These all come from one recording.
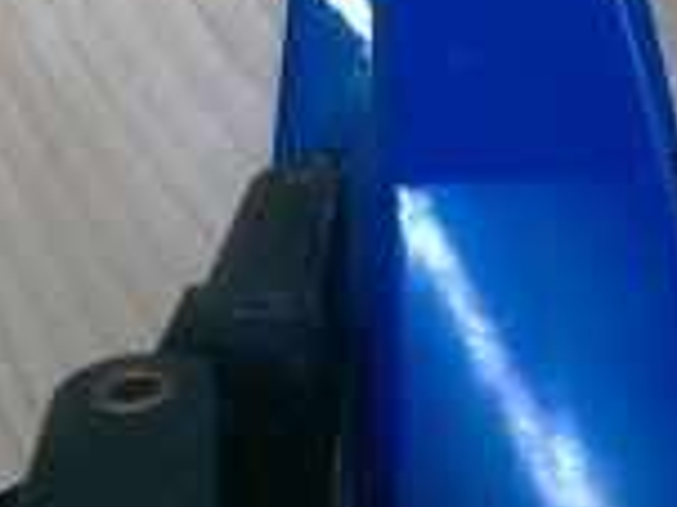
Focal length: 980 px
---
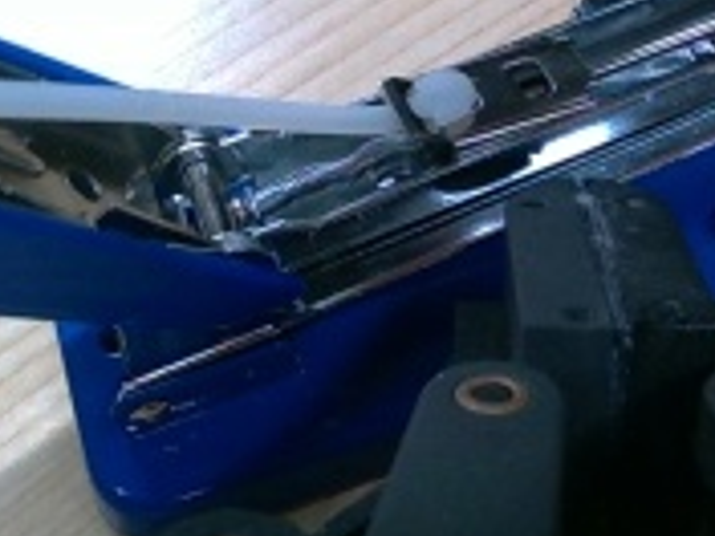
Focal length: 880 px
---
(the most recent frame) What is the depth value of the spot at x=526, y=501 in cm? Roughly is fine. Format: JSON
{"result_cm": 6}

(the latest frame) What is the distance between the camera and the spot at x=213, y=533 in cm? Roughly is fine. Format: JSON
{"result_cm": 6}

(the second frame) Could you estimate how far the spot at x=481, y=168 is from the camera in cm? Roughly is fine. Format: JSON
{"result_cm": 10}

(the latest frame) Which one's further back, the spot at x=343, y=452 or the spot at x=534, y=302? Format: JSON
{"result": "spot at x=343, y=452"}

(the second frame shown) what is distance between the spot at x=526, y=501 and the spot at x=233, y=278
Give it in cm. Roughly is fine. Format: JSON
{"result_cm": 5}

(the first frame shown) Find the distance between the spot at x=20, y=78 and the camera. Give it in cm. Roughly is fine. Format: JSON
{"result_cm": 15}

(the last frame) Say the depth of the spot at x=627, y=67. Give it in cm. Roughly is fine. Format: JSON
{"result_cm": 11}

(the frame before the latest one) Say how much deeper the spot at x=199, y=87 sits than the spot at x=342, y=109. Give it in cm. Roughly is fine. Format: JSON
{"result_cm": 2}

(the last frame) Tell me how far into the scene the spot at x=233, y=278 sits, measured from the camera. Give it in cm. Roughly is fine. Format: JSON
{"result_cm": 10}

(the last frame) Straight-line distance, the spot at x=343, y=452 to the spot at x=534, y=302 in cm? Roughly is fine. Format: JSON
{"result_cm": 4}

